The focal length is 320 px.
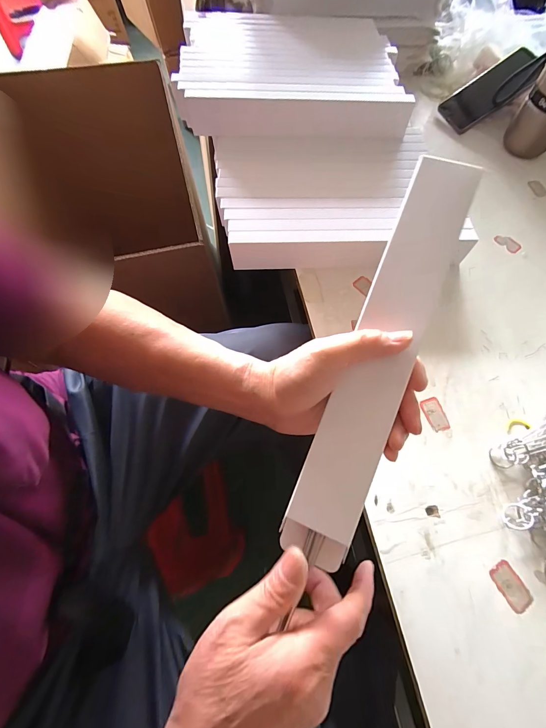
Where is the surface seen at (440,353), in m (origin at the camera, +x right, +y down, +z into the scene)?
(0.204, -0.015, 0.369)

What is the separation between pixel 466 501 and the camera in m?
0.314

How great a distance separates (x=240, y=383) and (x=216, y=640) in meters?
0.163

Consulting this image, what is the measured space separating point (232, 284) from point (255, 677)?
0.888 m

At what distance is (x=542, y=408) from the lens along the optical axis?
13.27 inches

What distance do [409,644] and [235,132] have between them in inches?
24.10

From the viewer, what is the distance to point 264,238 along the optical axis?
14.90 inches

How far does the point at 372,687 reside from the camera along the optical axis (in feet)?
1.830

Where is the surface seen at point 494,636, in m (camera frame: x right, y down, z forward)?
(0.190, 0.229, 0.277)

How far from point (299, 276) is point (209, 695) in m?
0.380

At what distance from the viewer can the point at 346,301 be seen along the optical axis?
1.306 feet

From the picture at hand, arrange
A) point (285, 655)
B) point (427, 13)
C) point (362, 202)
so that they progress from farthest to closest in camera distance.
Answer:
point (427, 13) > point (362, 202) > point (285, 655)

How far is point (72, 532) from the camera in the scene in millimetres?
324

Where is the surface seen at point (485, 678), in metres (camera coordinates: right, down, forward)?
(0.174, 0.252, 0.269)

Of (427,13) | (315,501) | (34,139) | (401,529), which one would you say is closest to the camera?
(315,501)

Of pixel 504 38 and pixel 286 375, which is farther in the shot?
pixel 504 38

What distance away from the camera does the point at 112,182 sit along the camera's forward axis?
1.082 m

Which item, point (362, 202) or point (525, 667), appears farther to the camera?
point (362, 202)

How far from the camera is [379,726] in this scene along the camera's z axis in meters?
0.528

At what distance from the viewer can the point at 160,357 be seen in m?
0.292

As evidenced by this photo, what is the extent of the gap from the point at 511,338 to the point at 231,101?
0.479 metres

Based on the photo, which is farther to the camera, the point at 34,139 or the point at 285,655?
the point at 34,139

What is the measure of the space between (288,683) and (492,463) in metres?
0.266
